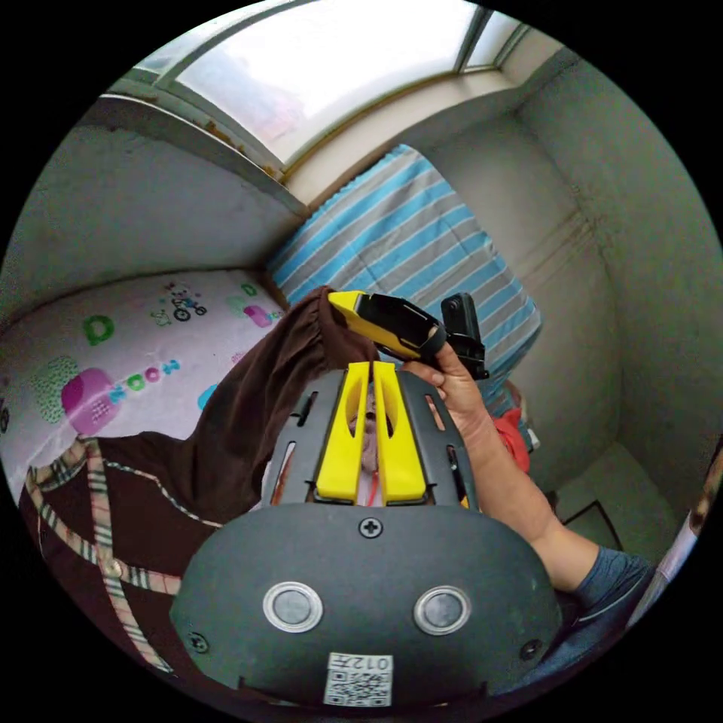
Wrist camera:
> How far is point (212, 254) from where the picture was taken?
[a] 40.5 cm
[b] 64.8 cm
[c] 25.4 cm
b
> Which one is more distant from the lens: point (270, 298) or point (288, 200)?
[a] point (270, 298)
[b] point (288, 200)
a
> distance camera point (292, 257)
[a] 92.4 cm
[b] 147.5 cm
a
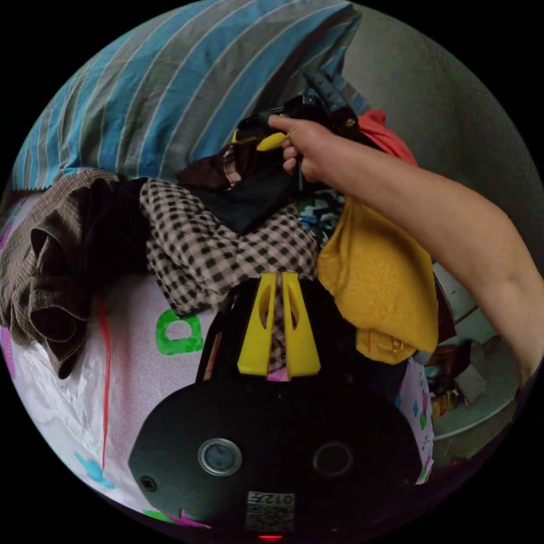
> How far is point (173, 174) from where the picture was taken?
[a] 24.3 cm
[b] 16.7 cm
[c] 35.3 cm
c
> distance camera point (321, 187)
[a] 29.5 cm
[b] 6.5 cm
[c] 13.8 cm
a
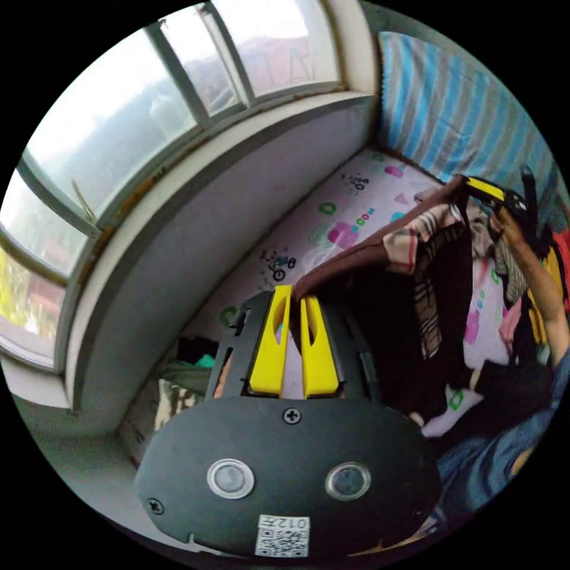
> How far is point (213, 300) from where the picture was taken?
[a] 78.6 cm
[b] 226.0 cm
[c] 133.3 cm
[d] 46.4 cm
a
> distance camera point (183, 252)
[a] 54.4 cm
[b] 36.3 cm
a
